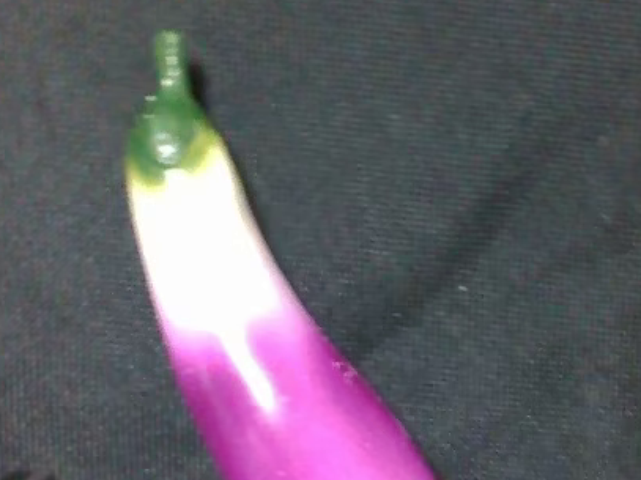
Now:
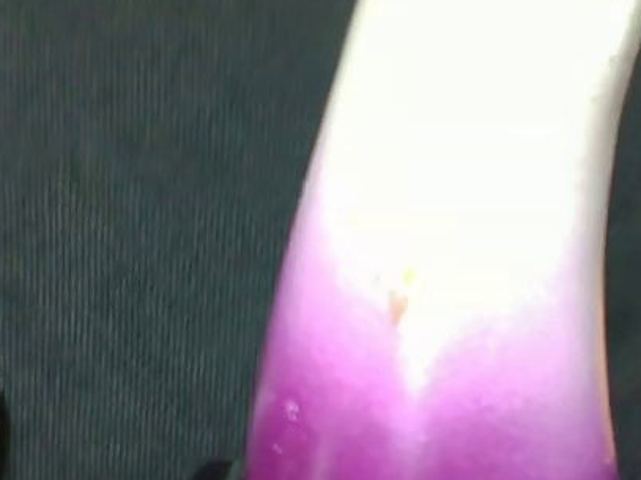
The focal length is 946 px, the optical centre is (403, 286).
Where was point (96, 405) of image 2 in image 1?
[80, 347]
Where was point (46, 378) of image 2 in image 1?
[26, 322]
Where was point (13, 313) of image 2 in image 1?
out of view
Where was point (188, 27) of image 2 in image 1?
out of view
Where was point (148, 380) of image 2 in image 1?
[132, 318]
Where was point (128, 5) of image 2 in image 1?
out of view
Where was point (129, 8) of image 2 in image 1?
out of view
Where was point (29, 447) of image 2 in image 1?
[12, 395]
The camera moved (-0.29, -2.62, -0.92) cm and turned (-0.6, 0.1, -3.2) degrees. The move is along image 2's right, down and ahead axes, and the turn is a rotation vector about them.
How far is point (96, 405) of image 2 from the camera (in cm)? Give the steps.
In image 1: (80, 347)
Lens distortion: small
Without the rotation = (80, 347) rotated by (0.6, -0.1, 3.2) degrees = (76, 319)
Parallax in y = 319 − 405 = -86 px
Pixels from centre = 319 − 286 = 33 px
Depth = (focal length × move down − pixels from centre × move ahead) ÷ parallax = (946 × (-2.62) − 33 × (-0.92)) ÷ (-86) = (-2478.52 − (-30.36)) ÷ (-86) = -2448.16 ÷ (-86) = 28.5 cm
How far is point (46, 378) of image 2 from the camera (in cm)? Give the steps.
In image 1: (26, 322)
Lens distortion: small
Without the rotation = (26, 322) rotated by (0.6, -0.1, 3.2) degrees = (23, 291)
Parallax in y = 291 − 378 = -87 px
Pixels from centre = 291 − 286 = 5 px
Depth = (focal length × move down − pixels from centre × move ahead) ÷ parallax = (946 × (-2.62) − 5 × (-0.92)) ÷ (-87) = (-2478.52 − (-4.6)) ÷ (-87) = -2473.92 ÷ (-87) = 28.4 cm
